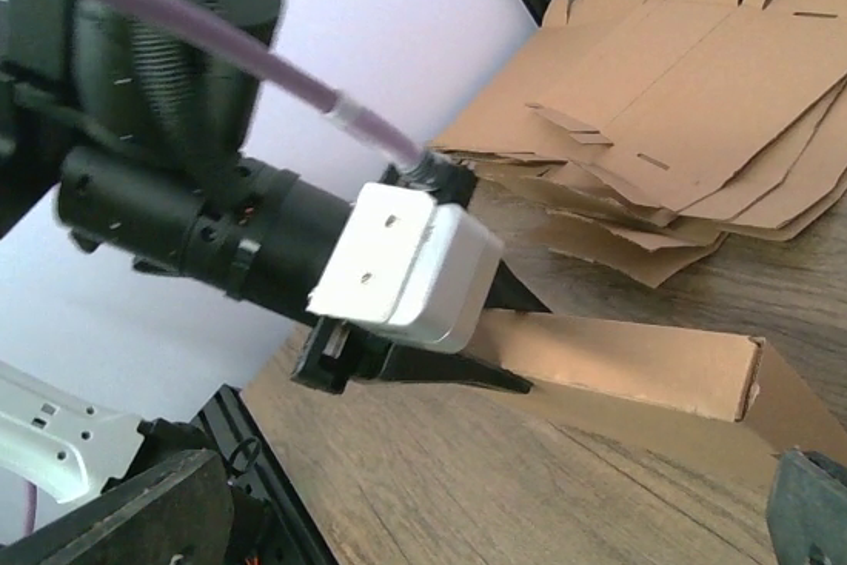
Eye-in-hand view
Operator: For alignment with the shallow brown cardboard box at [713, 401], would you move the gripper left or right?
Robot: right
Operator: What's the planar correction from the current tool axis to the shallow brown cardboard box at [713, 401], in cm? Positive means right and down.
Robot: [7.5, 5.8]
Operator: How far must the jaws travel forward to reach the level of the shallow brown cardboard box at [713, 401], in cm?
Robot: 9.8
